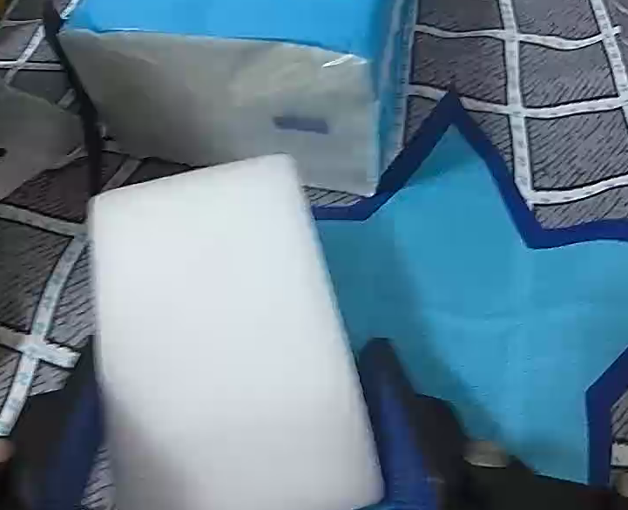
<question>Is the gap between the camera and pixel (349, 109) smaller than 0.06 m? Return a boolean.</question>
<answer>false</answer>
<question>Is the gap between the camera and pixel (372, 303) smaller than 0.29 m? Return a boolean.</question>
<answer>true</answer>
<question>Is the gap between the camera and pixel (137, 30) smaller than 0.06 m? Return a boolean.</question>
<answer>false</answer>
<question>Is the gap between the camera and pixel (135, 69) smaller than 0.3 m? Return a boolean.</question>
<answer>true</answer>
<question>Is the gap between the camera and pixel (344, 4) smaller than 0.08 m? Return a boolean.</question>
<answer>false</answer>
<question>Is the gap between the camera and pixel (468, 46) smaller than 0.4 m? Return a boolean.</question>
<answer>true</answer>
